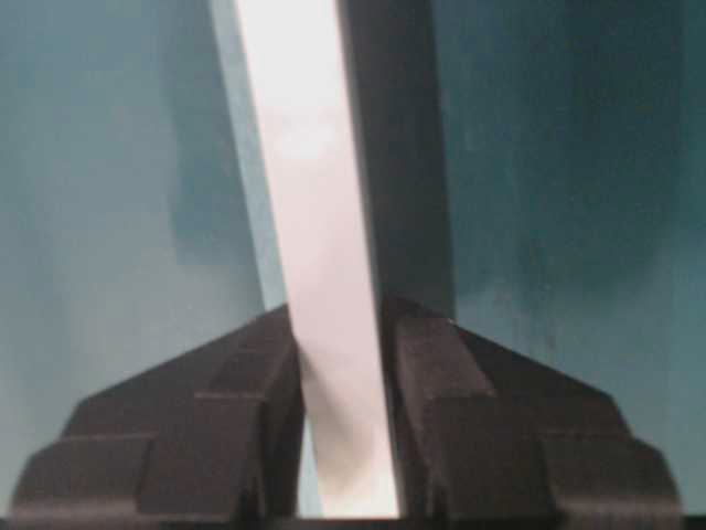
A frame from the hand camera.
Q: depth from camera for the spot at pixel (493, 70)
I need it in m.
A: Approximately 0.149m.
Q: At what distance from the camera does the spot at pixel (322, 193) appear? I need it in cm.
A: It's 11.8cm away.
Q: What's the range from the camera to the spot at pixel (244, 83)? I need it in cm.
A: Close to 15.4cm.
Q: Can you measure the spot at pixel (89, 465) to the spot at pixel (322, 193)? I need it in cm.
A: Straight line: 5.8cm.
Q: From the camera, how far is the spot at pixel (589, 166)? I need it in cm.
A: Close to 15.6cm.
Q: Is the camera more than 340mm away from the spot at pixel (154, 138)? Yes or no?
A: No.
